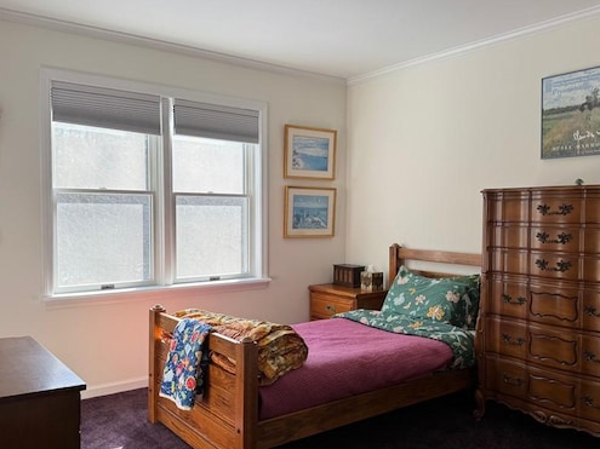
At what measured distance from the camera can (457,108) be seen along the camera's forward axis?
418cm

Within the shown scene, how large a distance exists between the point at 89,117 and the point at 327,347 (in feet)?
7.40

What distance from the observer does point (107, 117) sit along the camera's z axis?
385cm

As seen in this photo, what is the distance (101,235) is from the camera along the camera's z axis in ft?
12.9

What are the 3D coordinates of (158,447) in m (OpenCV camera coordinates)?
(-0.79, 1.24, 3.01)

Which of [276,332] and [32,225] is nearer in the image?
[276,332]

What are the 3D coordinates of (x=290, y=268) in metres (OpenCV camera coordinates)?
(-0.09, 0.39, 4.82)

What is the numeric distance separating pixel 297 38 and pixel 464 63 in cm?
129

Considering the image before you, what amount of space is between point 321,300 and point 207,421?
2.14 m

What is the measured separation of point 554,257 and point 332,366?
4.52ft

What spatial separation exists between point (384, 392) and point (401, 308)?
1.04m

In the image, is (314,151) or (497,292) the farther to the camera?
(314,151)

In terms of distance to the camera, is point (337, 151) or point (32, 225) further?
point (337, 151)

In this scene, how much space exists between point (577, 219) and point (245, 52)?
2686 mm

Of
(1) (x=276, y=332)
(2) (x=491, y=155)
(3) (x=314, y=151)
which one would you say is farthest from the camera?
(3) (x=314, y=151)

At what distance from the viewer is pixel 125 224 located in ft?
13.2

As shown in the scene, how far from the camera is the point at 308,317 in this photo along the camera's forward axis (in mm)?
4949

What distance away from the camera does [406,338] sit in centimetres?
342

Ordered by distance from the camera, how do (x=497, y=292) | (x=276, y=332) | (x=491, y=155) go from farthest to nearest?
(x=491, y=155), (x=497, y=292), (x=276, y=332)

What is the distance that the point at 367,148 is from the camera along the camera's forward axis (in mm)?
4949

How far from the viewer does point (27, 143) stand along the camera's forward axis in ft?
11.7

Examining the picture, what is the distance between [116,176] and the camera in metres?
3.99

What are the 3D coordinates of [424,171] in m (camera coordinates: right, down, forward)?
(1.02, -0.43, 4.44)
